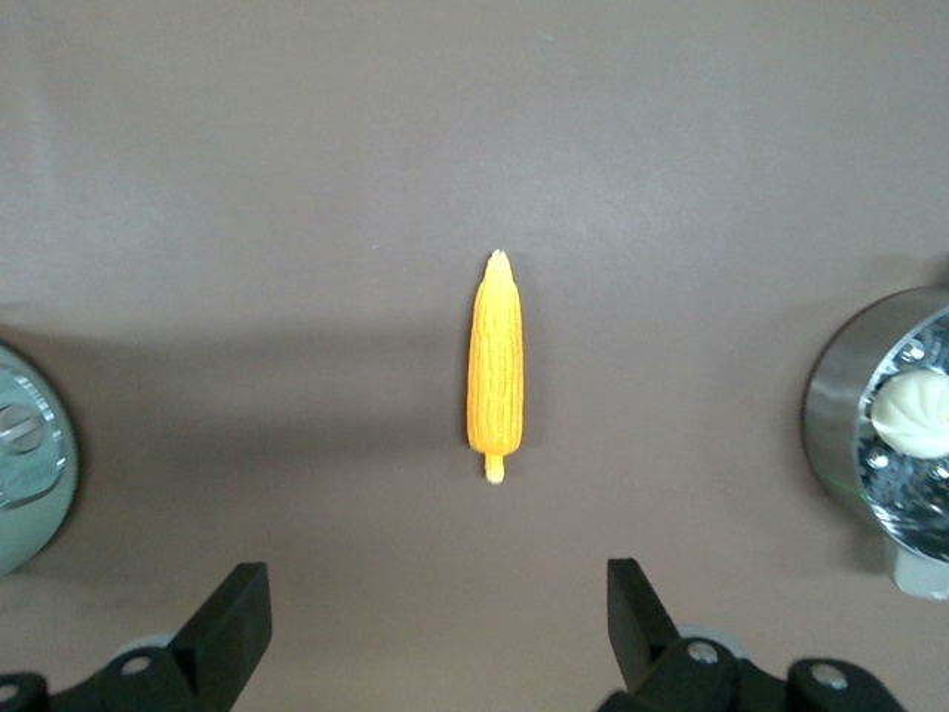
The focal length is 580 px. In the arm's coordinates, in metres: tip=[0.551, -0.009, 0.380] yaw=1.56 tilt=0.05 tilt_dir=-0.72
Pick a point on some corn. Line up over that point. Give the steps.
Corn: at (496, 356)
Going straight down, the gripper lands at: (475, 365)
Gap right in the picture ≈ 0.018 m
Gap up in the picture ≈ 0.008 m
Picture right, in the arm's axes = (cos(yaw), sin(yaw)) = (cos(1.56), sin(1.56)) = (0.011, 1.000)
Picture up, in the arm's axes = (-sin(yaw), cos(yaw)) = (-1.000, 0.011)
Move = gap right × picture right + gap up × picture up = 0.018 × (0.011, 1.000) + 0.008 × (-1.000, 0.011) = (-0.008, 0.018) m
New position = tip + move = (0.551, -0.009) + (-0.008, 0.018) = (0.543, 0.009) m
Distance to move = √((-0.008)² + 0.018²) = 0.01970 m
Lined up before moving (within 0.02 m)? 0.01970 < 0.02, so yes
